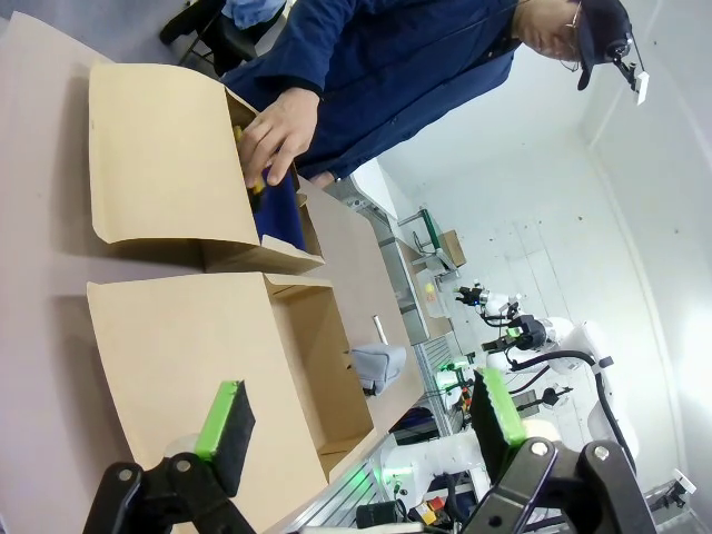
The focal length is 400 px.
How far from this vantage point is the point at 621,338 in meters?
2.995

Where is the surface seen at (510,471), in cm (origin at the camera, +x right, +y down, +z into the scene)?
(3.7, 4.7, 8.3)

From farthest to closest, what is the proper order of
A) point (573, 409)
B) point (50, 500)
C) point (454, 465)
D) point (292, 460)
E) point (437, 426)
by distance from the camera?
point (573, 409) > point (437, 426) > point (454, 465) > point (292, 460) > point (50, 500)

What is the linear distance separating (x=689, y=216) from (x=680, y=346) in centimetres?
114.3

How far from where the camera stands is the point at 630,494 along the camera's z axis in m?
0.067

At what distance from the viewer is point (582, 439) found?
2.943 meters

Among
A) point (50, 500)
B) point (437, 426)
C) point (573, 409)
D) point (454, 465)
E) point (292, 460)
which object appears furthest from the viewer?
point (573, 409)

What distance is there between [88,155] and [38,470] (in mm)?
299

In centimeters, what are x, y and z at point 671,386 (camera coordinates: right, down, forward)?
(284.8, 102.6, 274.4)

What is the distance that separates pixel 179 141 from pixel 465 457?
0.984m

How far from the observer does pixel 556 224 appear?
11.035ft

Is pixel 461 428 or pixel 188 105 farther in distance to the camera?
pixel 461 428

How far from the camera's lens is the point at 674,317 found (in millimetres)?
2681

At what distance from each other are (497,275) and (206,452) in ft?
11.843

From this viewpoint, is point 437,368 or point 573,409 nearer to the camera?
point 437,368

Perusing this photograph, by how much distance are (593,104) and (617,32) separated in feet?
10.914

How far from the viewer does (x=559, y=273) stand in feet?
10.790

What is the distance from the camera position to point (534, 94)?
2836 mm

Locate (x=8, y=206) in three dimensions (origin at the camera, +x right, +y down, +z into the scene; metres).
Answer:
(-0.282, -0.054, 0.236)

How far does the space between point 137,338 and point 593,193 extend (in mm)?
3942

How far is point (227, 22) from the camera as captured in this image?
1684 millimetres

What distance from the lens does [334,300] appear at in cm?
58.8

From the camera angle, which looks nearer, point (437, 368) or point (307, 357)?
point (307, 357)
